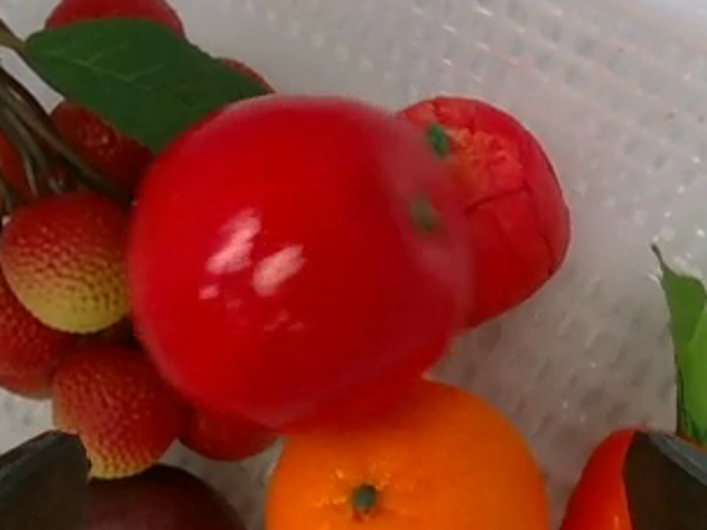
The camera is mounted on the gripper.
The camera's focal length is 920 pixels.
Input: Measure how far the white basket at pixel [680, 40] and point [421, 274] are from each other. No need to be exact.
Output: 9cm
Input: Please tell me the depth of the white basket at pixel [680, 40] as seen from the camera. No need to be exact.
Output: 22cm
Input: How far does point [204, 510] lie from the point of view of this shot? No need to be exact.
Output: 26cm
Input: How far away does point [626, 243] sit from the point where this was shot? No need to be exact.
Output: 28cm
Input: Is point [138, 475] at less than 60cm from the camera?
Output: yes
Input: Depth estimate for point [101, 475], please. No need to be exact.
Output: 26cm
